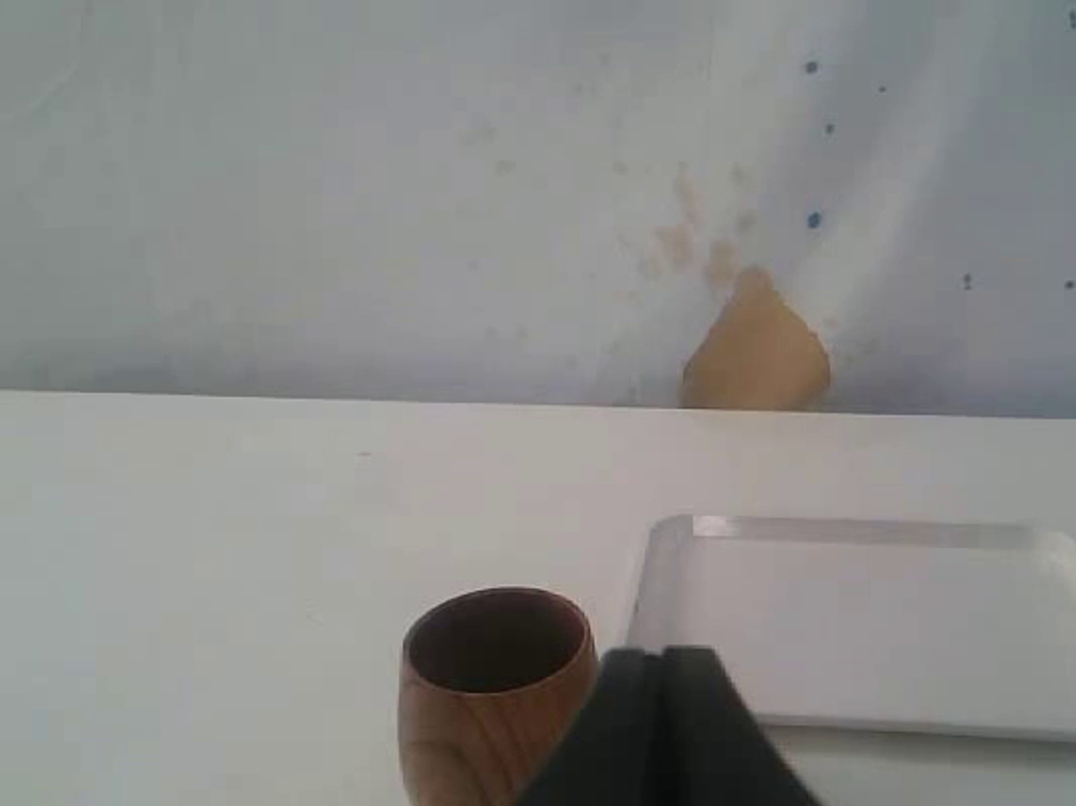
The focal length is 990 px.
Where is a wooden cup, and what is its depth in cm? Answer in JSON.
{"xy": [494, 706], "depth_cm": 31.7}
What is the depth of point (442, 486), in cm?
62.6
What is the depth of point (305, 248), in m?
0.75
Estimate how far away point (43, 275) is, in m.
0.79
